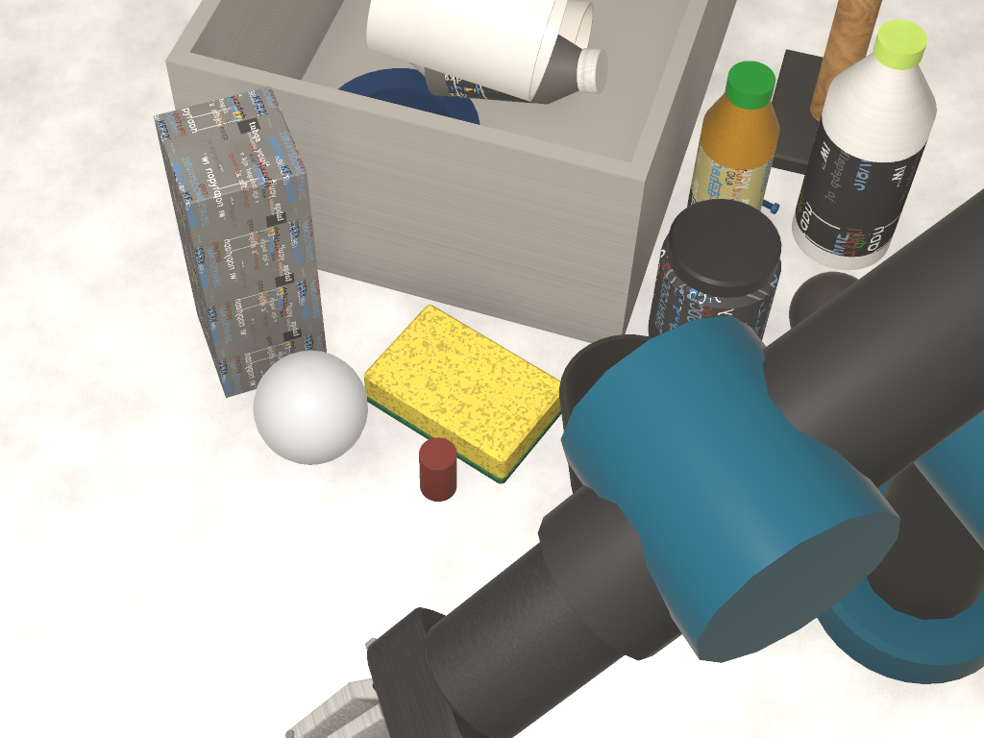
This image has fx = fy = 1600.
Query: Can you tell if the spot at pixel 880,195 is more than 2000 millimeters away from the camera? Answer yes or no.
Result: no
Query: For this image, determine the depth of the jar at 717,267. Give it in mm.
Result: approximately 973 millimeters
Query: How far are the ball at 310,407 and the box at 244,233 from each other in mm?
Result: approximately 114 millimeters
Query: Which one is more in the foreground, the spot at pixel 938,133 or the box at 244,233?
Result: the box at 244,233
